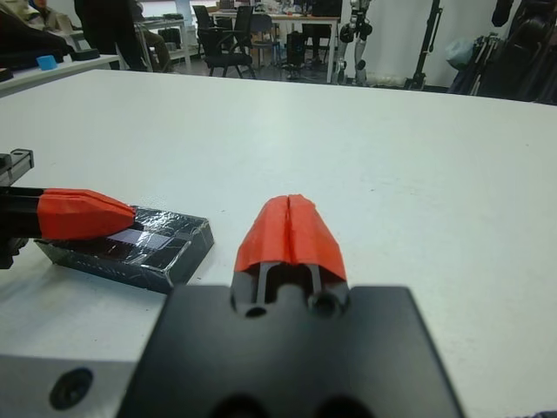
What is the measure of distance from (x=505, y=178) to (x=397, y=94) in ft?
0.99

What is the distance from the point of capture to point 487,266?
0.597ft

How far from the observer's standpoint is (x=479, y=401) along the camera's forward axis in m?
0.12

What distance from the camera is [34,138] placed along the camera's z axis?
0.36m

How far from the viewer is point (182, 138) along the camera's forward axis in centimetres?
35.3

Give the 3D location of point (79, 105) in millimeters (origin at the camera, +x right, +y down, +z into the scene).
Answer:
(-381, -220, 471)

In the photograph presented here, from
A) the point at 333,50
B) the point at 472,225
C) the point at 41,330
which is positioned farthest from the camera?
the point at 333,50

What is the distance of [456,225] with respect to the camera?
214 millimetres

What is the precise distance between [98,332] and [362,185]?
0.24 meters

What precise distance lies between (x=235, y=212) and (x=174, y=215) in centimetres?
5.4

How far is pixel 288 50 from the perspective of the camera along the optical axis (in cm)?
311.1

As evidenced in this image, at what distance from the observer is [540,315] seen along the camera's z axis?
6.03 inches

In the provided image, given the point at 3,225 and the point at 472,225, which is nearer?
the point at 3,225

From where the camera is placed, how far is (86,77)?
25.30 inches

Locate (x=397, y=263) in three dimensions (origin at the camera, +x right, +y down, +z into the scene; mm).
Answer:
(79, 27, 186)

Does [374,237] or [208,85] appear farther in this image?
[208,85]

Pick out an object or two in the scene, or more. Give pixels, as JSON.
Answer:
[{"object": "standing person", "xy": [114, 26]}]

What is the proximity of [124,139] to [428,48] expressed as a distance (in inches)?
112.62
